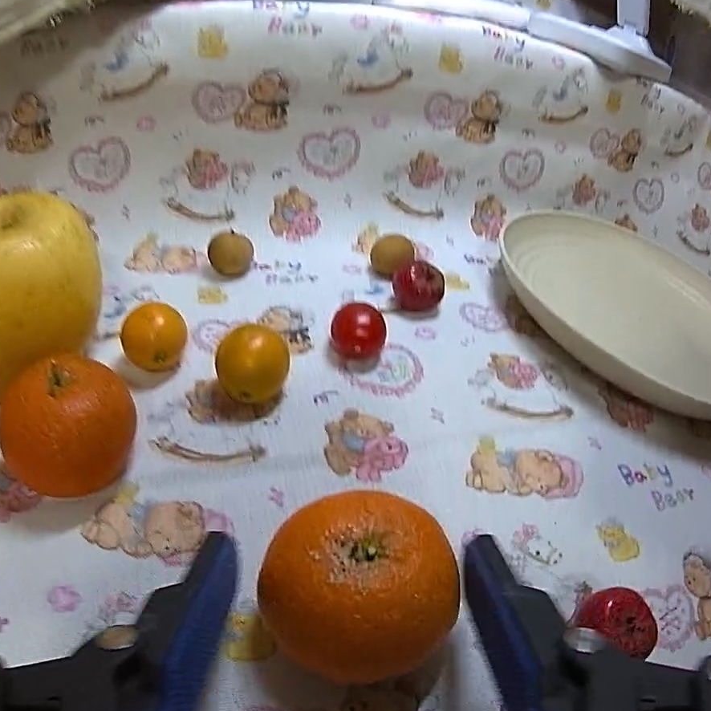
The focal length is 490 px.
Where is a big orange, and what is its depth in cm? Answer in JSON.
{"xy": [359, 584], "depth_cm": 9.9}
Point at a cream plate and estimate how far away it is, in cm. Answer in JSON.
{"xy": [640, 313], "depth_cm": 26.4}
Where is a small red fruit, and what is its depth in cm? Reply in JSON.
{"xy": [615, 622], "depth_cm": 11.7}
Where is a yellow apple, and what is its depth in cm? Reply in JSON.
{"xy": [5, 294], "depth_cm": 13.9}
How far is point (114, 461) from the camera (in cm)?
14.6
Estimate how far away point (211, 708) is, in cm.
11.2
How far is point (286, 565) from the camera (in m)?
0.104
